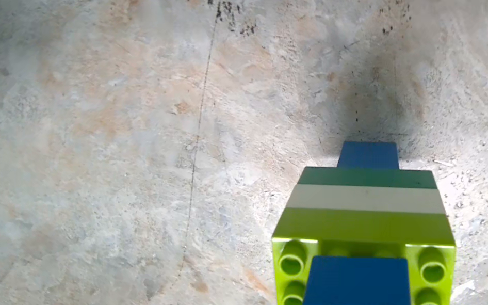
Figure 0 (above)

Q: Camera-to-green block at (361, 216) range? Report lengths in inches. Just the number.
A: 4.9
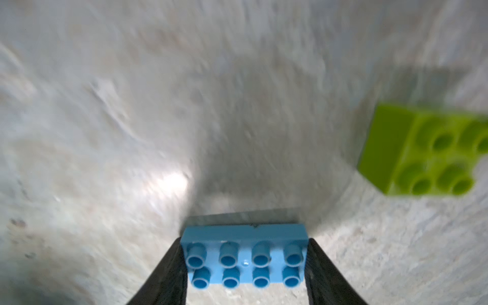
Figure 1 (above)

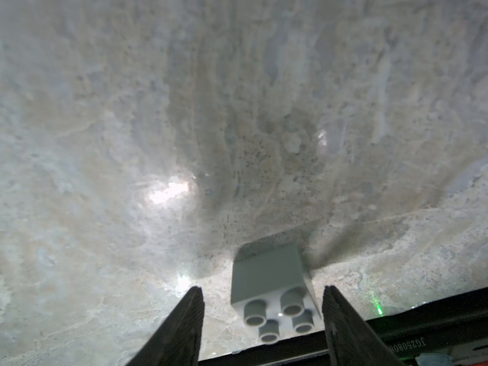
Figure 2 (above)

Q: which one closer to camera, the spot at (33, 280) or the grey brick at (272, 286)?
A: grey brick at (272, 286)
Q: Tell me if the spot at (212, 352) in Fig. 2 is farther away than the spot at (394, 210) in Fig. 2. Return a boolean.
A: True
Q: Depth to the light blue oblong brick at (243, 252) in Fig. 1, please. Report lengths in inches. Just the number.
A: 3.5
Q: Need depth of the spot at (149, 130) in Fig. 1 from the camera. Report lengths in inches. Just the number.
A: 2.9
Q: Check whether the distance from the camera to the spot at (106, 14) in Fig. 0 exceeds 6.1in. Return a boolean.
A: True
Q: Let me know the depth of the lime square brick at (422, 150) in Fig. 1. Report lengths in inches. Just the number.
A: 2.5
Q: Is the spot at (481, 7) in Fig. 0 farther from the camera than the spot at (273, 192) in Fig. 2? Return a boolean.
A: True
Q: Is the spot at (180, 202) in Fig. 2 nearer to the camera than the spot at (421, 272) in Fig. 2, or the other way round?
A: spot at (180, 202) in Fig. 2
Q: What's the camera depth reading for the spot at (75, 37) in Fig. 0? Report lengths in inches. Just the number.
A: 9.4
